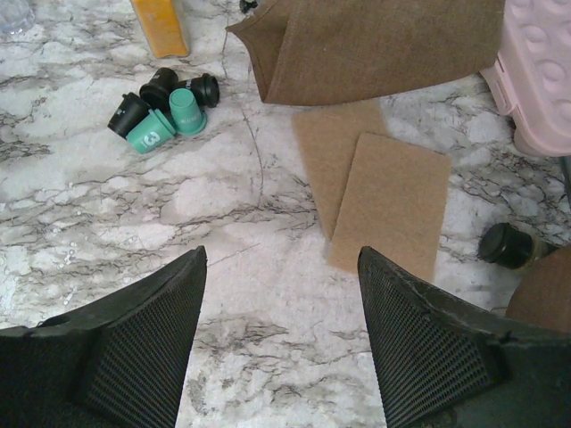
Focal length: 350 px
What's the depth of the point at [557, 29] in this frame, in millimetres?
366

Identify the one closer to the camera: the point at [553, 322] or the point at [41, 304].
point at [553, 322]

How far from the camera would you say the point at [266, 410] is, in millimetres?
298

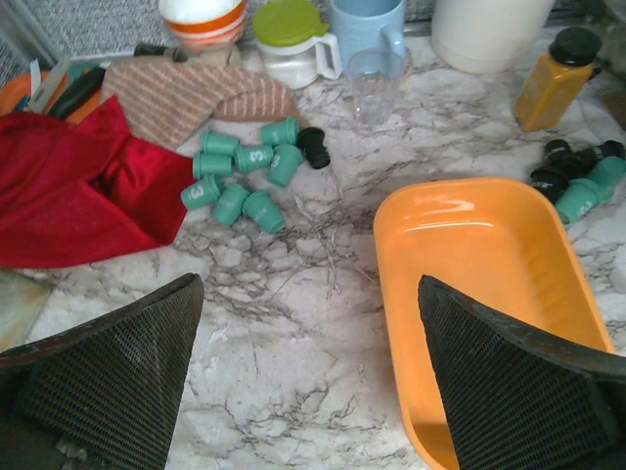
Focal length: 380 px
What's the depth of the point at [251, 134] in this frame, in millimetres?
487

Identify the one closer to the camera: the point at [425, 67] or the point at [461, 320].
point at [461, 320]

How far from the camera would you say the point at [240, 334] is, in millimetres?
375

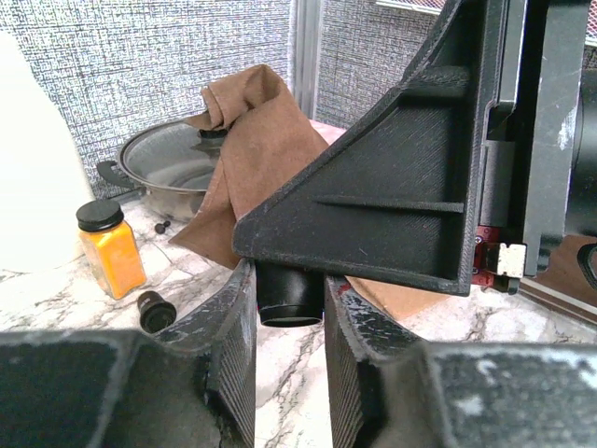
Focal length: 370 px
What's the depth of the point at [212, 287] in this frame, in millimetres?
433

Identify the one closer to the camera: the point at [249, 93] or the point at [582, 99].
point at [582, 99]

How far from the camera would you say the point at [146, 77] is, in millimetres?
583

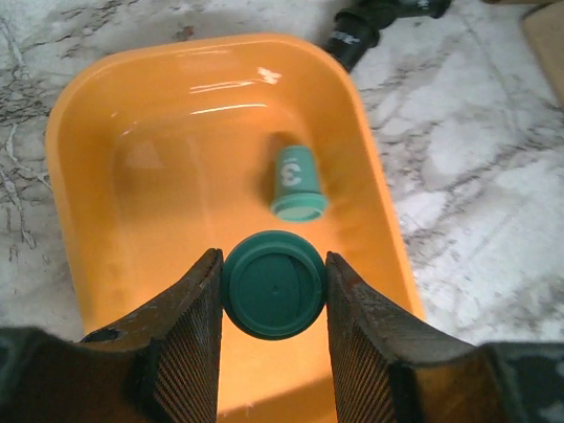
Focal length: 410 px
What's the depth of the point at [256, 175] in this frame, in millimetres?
273

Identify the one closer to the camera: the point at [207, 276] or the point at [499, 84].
point at [207, 276]

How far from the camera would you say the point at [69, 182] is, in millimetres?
194

